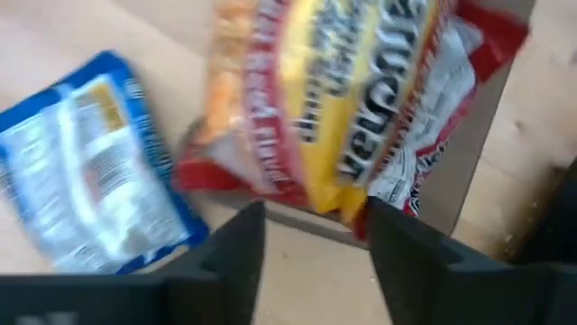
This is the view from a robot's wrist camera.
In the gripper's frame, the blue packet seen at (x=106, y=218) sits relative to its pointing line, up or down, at 0.045 m down.
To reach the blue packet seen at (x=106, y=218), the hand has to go left.
